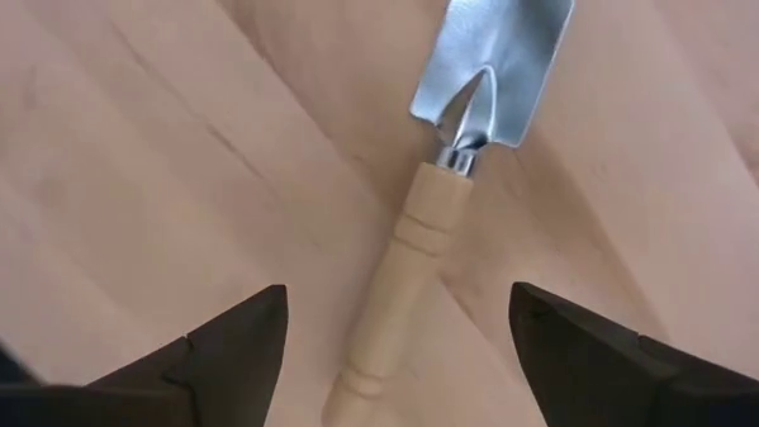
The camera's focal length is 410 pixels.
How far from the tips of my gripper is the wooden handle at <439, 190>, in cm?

Something like 3.3 cm.

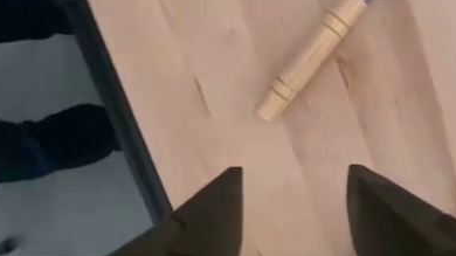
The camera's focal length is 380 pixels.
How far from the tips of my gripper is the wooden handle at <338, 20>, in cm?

Something like 14.2 cm.

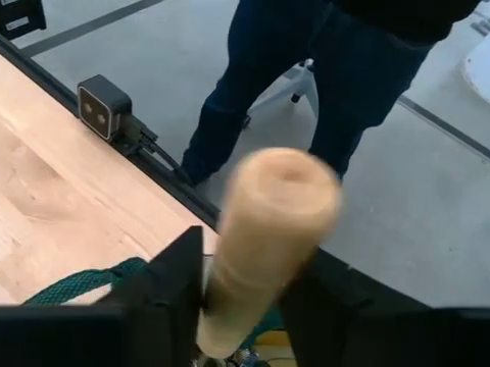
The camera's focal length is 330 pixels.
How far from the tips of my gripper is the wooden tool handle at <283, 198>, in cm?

Something like 5.1 cm.

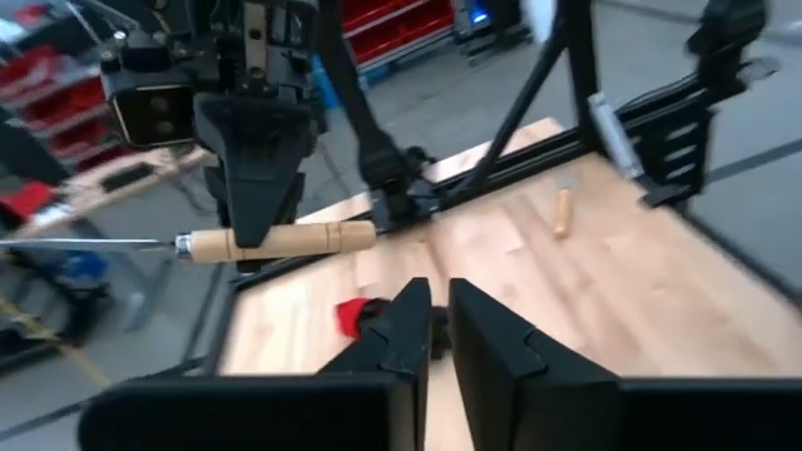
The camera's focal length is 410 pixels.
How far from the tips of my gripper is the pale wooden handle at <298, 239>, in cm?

Something like 11.1 cm.

